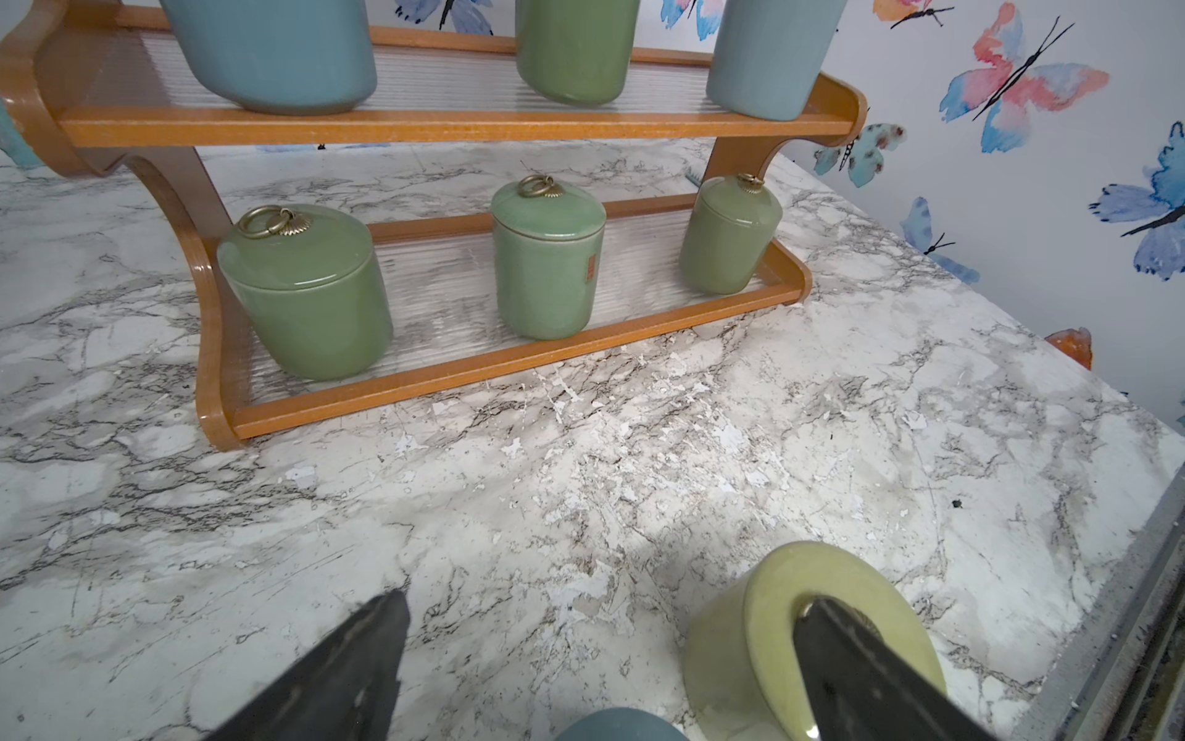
In the real world, how wide is the yellow-green canister near [734, 222]?
approximately 3 inches
The green canister near [298, 263] or the yellow-green canister near [734, 222]: which one is nearer the camera?
the green canister
Give the 3D distance separating the yellow-green canister near [734, 222] and the blue canister near [775, 34].
approximately 5 inches
Guess how far the blue canister near [775, 34] is from the lens.
approximately 11 inches
